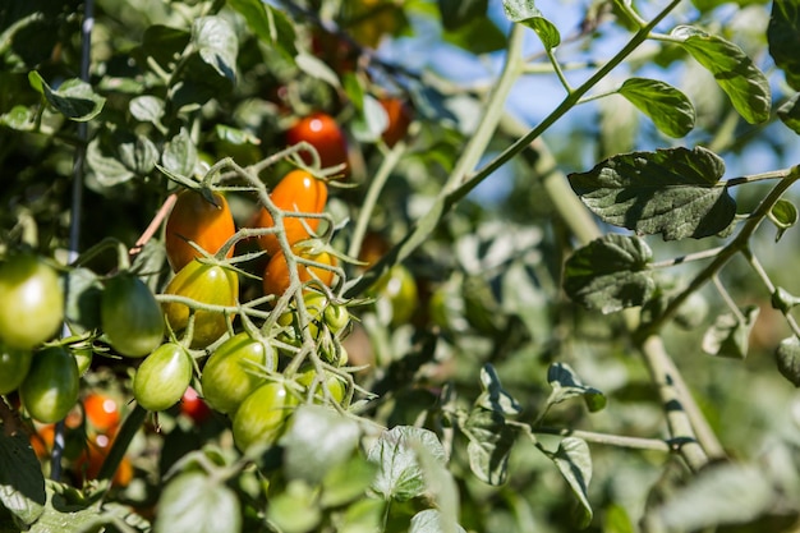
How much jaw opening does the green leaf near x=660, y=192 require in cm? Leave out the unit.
3.7
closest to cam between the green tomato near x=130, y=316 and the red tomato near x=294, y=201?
green tomato
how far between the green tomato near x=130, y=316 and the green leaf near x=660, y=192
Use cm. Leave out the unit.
24.4
